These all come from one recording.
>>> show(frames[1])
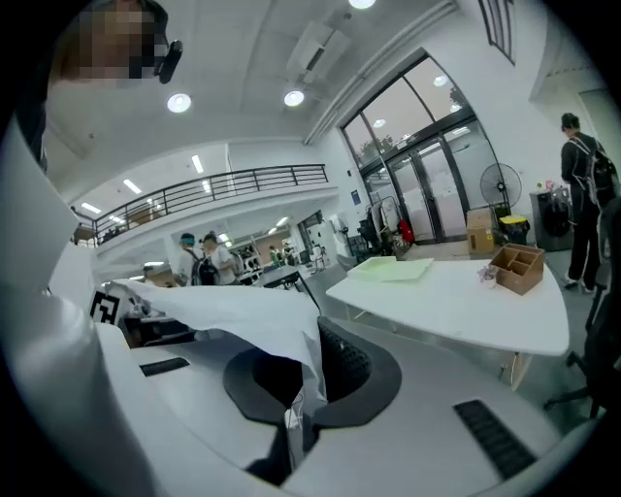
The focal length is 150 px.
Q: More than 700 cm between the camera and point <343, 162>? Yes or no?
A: no
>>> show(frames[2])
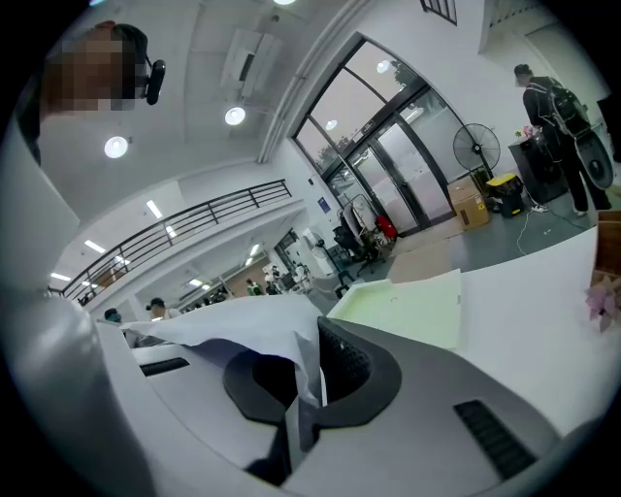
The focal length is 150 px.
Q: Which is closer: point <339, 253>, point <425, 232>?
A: point <425, 232>
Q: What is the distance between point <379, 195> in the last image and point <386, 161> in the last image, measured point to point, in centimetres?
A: 81 cm
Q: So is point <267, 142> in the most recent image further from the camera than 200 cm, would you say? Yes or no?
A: yes
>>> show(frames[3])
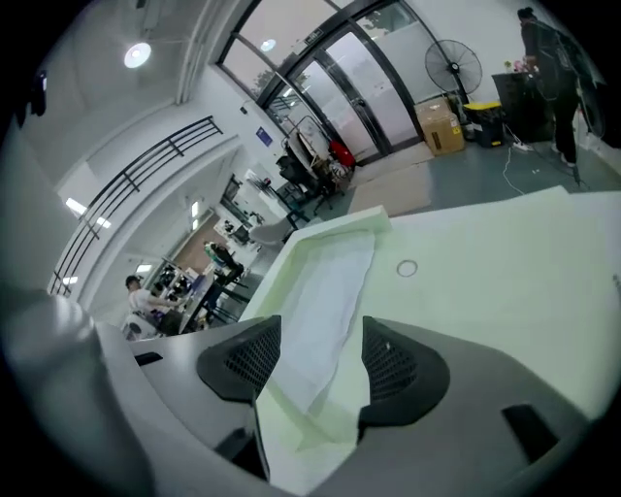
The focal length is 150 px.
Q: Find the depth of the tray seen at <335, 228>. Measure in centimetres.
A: 29 cm
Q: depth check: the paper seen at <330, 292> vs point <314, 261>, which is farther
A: point <314, 261>
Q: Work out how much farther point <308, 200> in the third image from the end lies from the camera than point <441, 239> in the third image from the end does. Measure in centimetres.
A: 169 cm
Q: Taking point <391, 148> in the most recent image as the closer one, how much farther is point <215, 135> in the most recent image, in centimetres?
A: 52 cm
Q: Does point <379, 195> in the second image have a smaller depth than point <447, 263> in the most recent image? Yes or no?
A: no
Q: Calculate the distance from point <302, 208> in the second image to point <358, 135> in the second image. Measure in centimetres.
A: 271 cm
